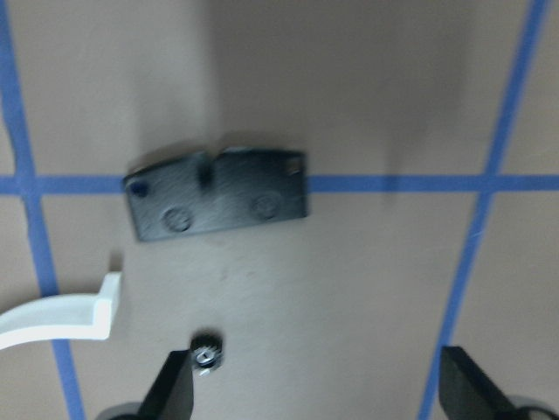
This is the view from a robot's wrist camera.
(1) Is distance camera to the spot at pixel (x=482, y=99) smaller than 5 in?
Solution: no
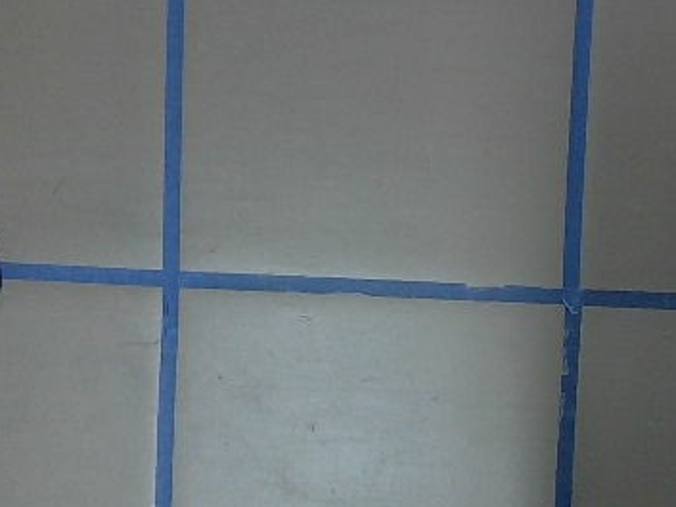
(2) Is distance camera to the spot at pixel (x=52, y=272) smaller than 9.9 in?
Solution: no
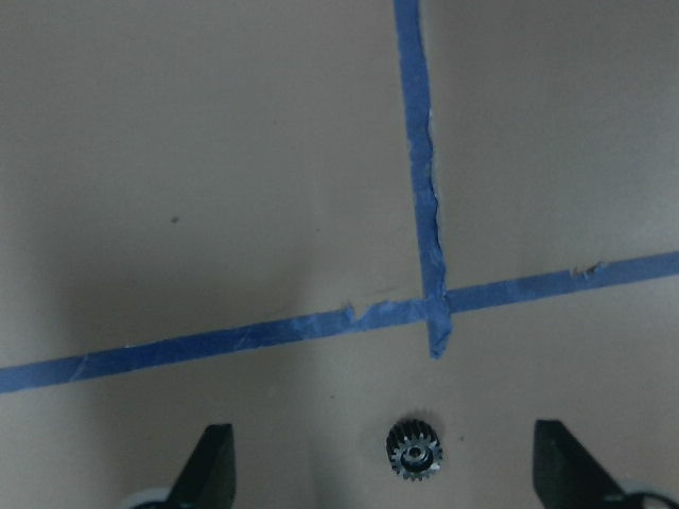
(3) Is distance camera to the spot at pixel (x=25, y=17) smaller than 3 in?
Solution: no
